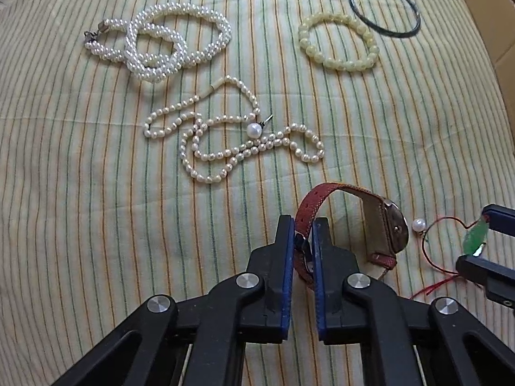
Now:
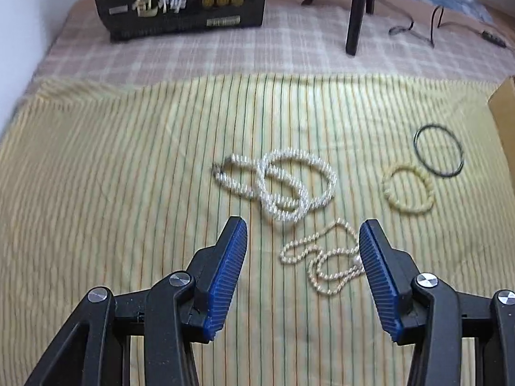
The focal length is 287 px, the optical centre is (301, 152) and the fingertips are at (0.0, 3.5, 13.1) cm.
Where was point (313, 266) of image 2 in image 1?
[187, 141]
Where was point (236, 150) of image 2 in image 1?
[115, 15]
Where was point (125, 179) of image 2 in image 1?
[5, 75]
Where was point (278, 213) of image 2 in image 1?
[141, 71]
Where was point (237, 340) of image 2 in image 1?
[91, 252]
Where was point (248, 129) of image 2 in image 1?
out of view
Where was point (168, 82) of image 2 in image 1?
out of view
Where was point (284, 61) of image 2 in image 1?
out of view
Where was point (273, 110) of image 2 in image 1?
out of view
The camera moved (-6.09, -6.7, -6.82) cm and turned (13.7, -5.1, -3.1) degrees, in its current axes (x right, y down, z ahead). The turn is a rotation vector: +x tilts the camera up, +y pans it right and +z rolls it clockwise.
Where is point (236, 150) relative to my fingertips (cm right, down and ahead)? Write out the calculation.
Same point in image 1: (115, 15)
Lens distortion: too large to triangulate
Estimated depth ≈ 26.9 cm
Right of the camera = (x - centre x) · depth / focal length = (236 - 301) · 26.9 / 287 = -6.1 cm
Down from the camera = (y - centre y) · depth / focal length = (150 - 152) · 26.9 / 287 = -0.2 cm
From the fingertips = (right, down, depth) - fingertips = (-6.1, -0.2, 26.9) - (0.0, 3.5, 13.1) = (-6.1, -3.7, 13.8) cm
If I closed now, would that point be between the fingertips? no
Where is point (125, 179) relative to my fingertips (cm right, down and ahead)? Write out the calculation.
Same point in image 1: (5, 75)
Lens distortion: too large to triangulate
Estimated depth ≈ 23.2 cm
Right of the camera ≈ -16.5 cm
Down from the camera ≈ 2.5 cm
From the fingertips = (right, down, depth) - fingertips = (-16.5, 2.5, 23.2) - (0.0, 3.5, 13.1) = (-16.5, -1.0, 10.1) cm
If I closed now, would that point be between the fingertips? no
